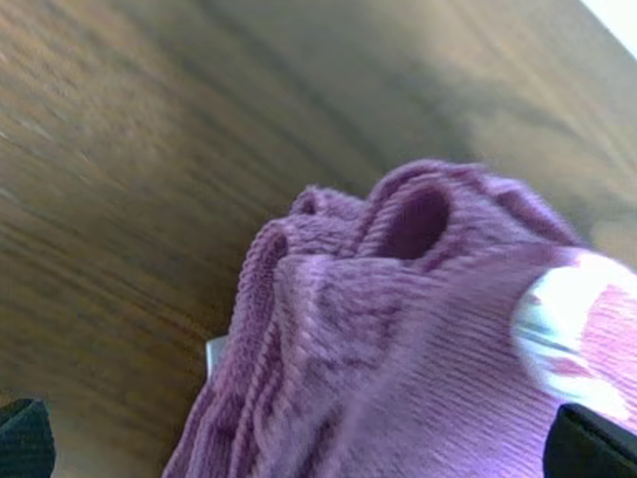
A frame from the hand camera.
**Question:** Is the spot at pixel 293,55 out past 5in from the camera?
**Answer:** Yes

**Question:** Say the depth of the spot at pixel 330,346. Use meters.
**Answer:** Close to 0.116m.

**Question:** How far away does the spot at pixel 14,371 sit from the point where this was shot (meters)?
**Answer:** Close to 0.132m.

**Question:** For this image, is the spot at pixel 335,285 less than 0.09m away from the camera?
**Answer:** No

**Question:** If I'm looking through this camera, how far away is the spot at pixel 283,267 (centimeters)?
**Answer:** About 12.4cm.

